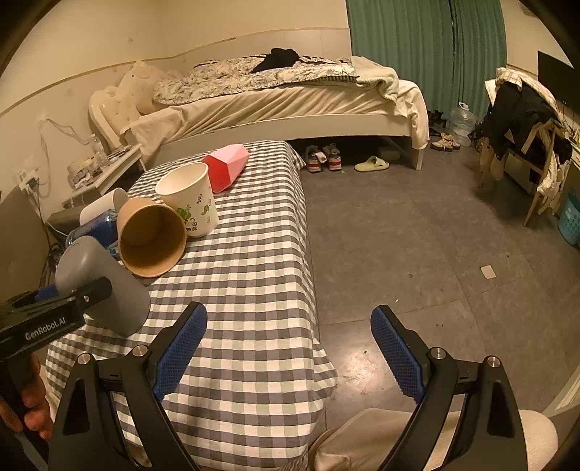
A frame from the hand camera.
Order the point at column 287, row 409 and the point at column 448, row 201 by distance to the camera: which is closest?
The point at column 287, row 409.
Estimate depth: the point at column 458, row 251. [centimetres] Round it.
Around 81 centimetres.
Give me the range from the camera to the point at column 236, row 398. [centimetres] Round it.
Around 14 centimetres.
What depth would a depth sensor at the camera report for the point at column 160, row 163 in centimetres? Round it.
Around 120 centimetres.
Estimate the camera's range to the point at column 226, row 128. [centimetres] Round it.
Around 111 centimetres.
